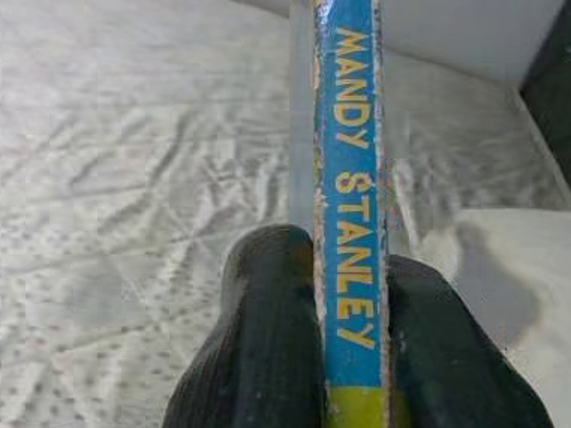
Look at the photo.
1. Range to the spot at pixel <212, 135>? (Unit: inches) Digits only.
34.1
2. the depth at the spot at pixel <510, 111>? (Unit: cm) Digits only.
128.1
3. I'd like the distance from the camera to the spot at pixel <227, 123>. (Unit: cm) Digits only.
90.7
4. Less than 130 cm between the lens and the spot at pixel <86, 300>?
yes
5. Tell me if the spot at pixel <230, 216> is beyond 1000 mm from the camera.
no
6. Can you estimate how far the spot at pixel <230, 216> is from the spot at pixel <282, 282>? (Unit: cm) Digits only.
65.9
